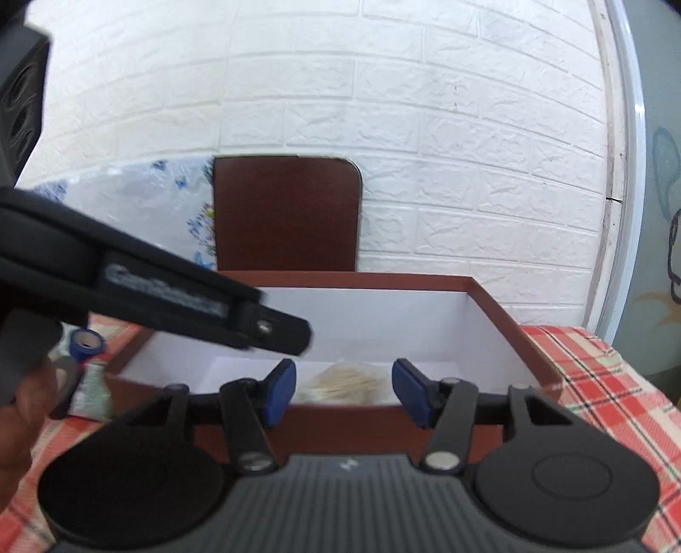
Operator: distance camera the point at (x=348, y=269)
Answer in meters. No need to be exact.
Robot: About 0.42 m from the camera.
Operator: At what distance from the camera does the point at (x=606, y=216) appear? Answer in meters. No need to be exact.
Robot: About 0.40 m from the camera.
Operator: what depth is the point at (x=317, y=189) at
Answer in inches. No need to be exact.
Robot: I'd say 16 in.
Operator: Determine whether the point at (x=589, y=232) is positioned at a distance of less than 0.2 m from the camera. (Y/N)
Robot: N
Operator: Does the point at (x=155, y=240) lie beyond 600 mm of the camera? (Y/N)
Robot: N
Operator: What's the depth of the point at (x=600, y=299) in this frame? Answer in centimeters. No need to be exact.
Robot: 43 cm from the camera.
